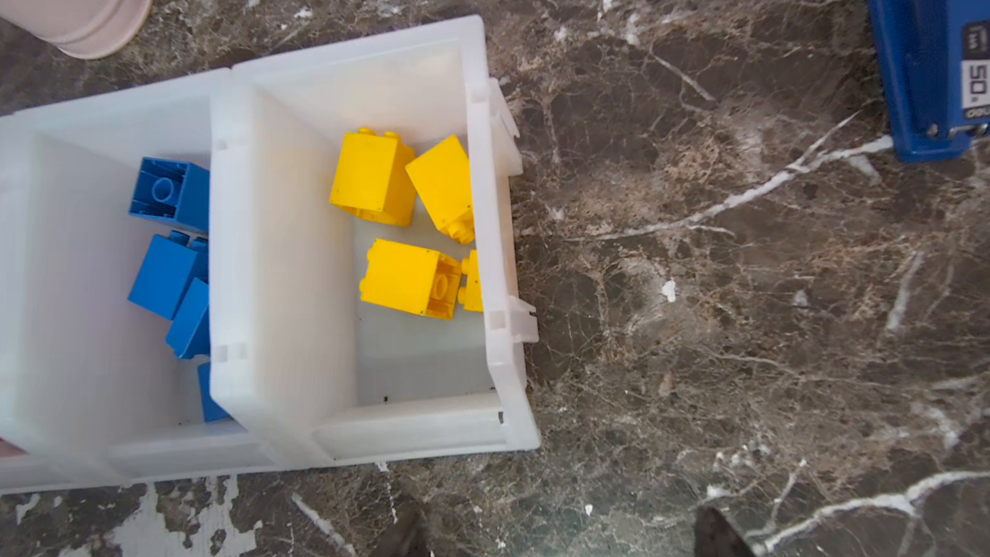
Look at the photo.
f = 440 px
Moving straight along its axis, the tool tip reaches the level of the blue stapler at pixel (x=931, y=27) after 17.4 cm.
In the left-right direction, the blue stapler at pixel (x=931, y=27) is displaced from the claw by 18.2 cm to the right.
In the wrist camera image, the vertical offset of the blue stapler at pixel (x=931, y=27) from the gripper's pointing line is 9.8 cm up.
